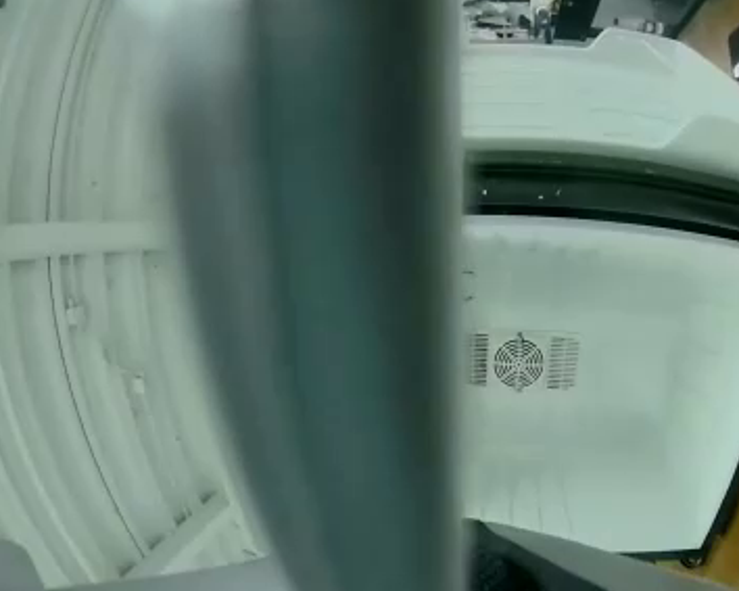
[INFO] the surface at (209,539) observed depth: 1602 millimeters
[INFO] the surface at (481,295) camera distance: 471 millimeters
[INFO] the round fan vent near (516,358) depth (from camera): 454 millimeters
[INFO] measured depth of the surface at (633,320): 377 millimeters
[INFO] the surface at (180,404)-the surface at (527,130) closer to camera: the surface at (527,130)
